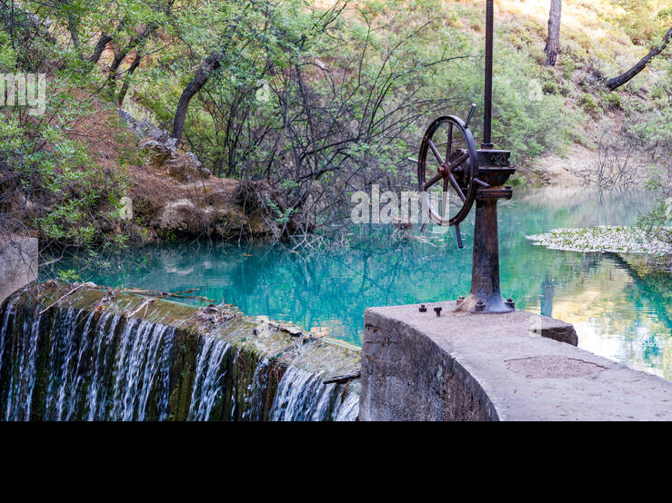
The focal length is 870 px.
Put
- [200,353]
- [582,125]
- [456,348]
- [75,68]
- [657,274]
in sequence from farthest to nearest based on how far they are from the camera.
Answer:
[582,125] → [657,274] → [75,68] → [200,353] → [456,348]

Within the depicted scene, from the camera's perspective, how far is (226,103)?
15299mm

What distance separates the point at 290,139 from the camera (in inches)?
560

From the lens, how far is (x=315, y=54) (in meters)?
13.6

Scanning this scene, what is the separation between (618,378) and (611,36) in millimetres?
40790

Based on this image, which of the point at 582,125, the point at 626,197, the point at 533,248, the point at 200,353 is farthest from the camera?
the point at 582,125

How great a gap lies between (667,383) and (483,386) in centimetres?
75

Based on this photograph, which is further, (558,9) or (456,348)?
(558,9)

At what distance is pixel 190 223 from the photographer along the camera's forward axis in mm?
14259

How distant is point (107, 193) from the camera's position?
10.2 m

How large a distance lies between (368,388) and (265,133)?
10148 mm

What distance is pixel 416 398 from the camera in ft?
14.3

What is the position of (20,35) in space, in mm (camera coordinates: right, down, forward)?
(-2950, -2027, 8398)

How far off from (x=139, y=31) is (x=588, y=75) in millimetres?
27330

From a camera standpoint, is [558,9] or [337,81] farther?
[558,9]

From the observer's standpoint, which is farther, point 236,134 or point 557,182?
point 557,182

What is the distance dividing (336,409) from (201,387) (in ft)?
5.20

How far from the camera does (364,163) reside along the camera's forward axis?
13.8m

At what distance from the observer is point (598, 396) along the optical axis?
332cm

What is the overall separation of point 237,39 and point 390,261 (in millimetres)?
4100

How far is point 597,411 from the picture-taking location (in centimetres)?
311

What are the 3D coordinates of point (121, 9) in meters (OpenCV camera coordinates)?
(-2.53, -2.87, 10.51)

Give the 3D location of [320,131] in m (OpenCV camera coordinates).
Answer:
(-0.24, -1.93, 14.01)
